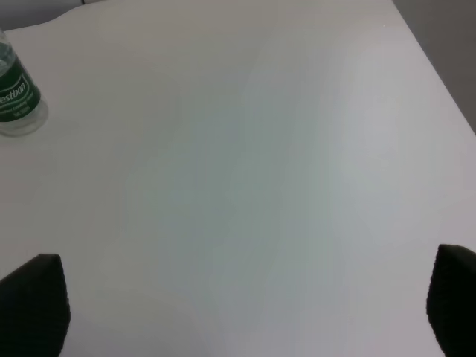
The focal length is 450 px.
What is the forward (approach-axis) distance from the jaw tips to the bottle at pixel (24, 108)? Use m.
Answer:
0.289
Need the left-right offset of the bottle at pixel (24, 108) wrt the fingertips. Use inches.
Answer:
left: 7.0
